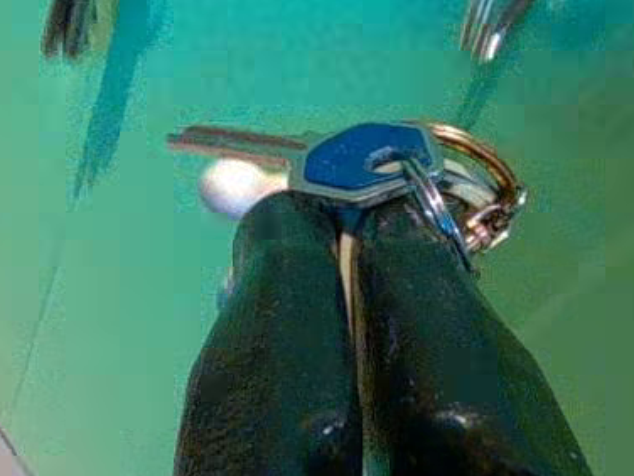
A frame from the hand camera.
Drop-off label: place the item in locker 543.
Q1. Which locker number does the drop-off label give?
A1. The label gives locker 543.

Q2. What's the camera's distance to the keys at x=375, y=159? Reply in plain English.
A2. It's 10 centimeters away.

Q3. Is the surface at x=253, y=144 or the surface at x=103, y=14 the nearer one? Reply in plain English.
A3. Looks like the surface at x=253, y=144.

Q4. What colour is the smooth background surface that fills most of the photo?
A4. The background surface is a green-teal colour.

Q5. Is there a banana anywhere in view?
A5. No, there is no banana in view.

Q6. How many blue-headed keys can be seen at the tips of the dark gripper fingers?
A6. There is one blue-headed key.

